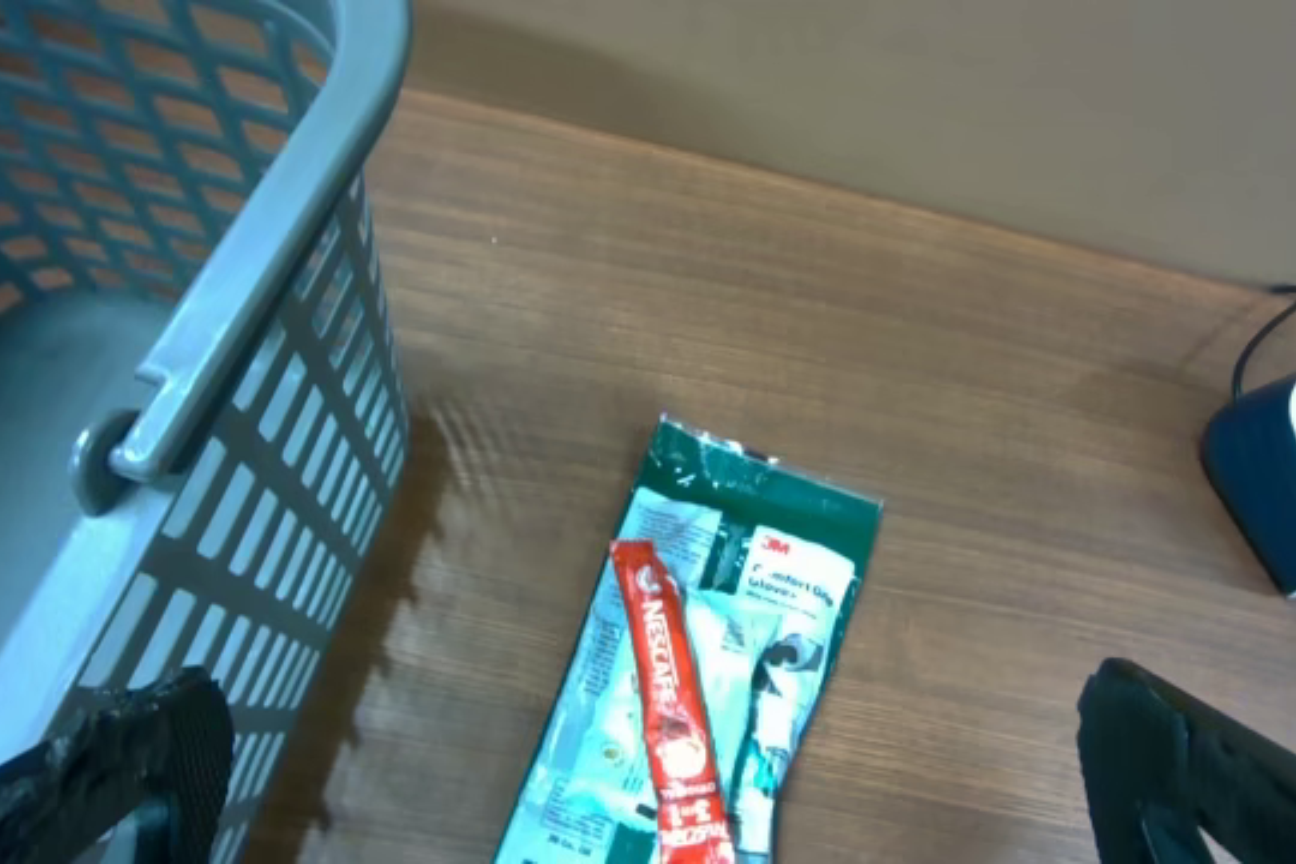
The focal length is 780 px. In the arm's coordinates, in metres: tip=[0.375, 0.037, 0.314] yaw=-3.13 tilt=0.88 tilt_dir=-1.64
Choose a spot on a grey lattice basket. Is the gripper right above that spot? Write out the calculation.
Grey lattice basket: pixel (217, 303)
Spot straight below the gripper: (609, 760)
Error right in the image ~ -0.090 m
Error up in the image ~ 0.081 m
Image right, in the arm's axes = (cos(yaw), sin(yaw)) = (cos(-3.13), sin(-3.13)) = (-1.000, -0.012)
Image up, in the arm's axes = (-sin(yaw), cos(yaw)) = (0.012, -1.000)
Move = error right * image right + error up * image up = -0.090 * (-1.000, -0.012) + 0.081 * (0.012, -1.000) = (0.091, -0.080) m
Target = tip + move = (0.375, 0.037) + (0.091, -0.080) = (0.466, -0.043) m
Distance to move = sqrt(0.091**2 + (-0.080)**2) = 0.121 m
Lined up (within 0.02 m)? 0.121 >= 0.02, so no
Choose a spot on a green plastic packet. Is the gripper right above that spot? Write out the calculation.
Green plastic packet: pixel (759, 531)
Spot straight below the gripper: (609, 760)
Error right in the image ~ 0.079 m
Error up in the image ~ 0.119 m
Image right, in the arm's axes = (cos(yaw), sin(yaw)) = (cos(-3.13), sin(-3.13)) = (-1.000, -0.012)
Image up, in the arm's axes = (-sin(yaw), cos(yaw)) = (0.012, -1.000)
Move = error right * image right + error up * image up = 0.079 * (-1.000, -0.012) + 0.119 * (0.012, -1.000) = (-0.078, -0.120) m
Target = tip + move = (0.375, 0.037) + (-0.078, -0.120) = (0.297, -0.083) m
Distance to move = sqrt((-0.078)**2 + (-0.120)**2) = 0.143 m
Lined up (within 0.02 m)? 0.143 >= 0.02, so no
